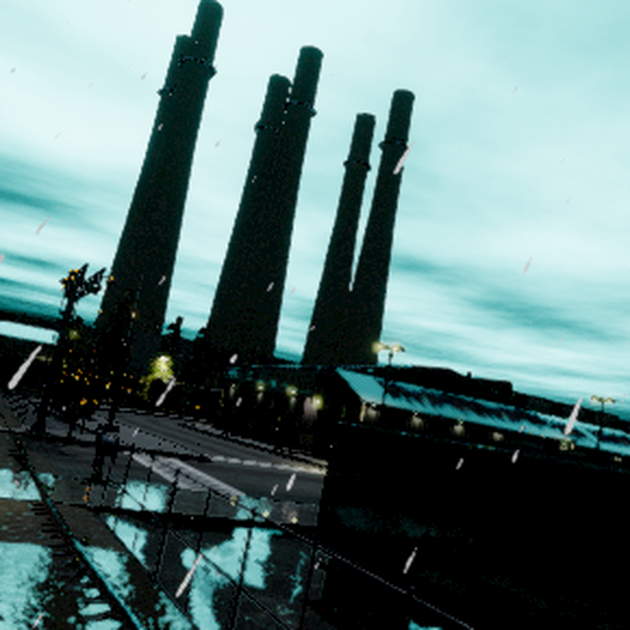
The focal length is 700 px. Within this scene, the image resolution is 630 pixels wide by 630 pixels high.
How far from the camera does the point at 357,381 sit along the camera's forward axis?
2393 inches

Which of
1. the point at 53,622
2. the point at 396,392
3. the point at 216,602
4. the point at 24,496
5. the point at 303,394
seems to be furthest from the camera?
the point at 303,394

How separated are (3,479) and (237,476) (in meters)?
16.2

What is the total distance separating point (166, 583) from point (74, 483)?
1118 cm

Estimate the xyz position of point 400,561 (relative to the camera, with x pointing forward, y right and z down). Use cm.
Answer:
(1226, 157, 441)

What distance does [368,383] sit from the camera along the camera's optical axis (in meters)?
61.3

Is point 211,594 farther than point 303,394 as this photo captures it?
No

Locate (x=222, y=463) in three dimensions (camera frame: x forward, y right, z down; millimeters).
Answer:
(43478, -5443, 9298)

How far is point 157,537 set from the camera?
59.4 feet

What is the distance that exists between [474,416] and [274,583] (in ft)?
161

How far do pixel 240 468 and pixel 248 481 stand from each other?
6.69 metres

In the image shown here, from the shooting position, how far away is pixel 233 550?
766 inches

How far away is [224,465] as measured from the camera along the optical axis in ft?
139

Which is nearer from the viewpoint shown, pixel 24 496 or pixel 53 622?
pixel 53 622

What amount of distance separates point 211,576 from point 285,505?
11.0 m

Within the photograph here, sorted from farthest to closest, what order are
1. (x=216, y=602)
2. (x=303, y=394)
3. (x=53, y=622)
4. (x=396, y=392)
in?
(x=303, y=394) > (x=396, y=392) > (x=216, y=602) > (x=53, y=622)

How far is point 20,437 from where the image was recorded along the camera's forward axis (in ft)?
123

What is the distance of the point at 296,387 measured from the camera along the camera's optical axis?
69.2 meters

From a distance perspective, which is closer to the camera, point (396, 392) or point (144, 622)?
point (144, 622)

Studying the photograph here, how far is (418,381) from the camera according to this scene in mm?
65794

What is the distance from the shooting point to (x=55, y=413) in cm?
6185

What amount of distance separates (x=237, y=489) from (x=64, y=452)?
9.31 metres

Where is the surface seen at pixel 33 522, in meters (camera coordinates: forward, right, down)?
(16.82, -6.40, 4.86)
